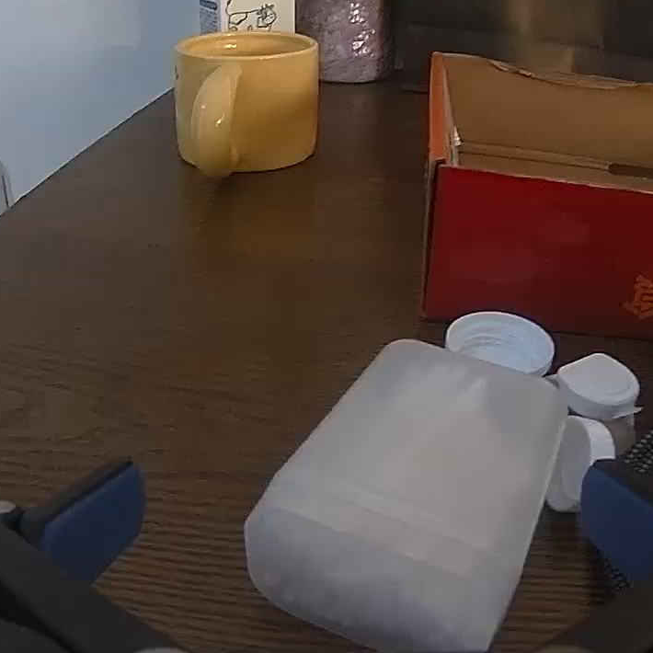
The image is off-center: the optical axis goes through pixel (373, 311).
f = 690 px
Relative to the camera, what is the 3D location of the yellow mug? Give three values in millimetres along the axes x forward, y left, z up.
Answer:
396, 72, 125
